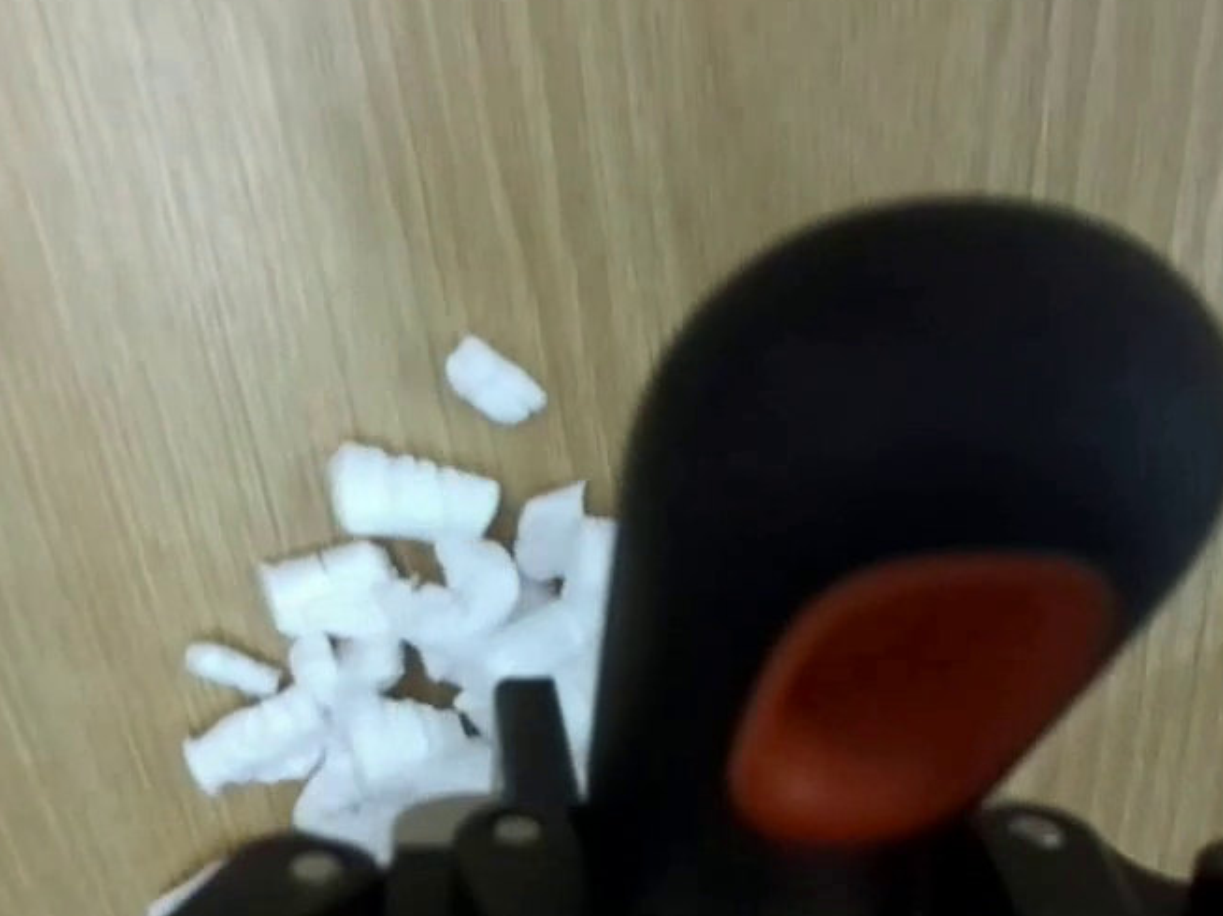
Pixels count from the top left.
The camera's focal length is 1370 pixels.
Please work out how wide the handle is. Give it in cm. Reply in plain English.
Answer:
The width of the handle is 3.8 cm.
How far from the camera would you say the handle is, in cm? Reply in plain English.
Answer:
From the lens, the handle is about 7.9 cm away.
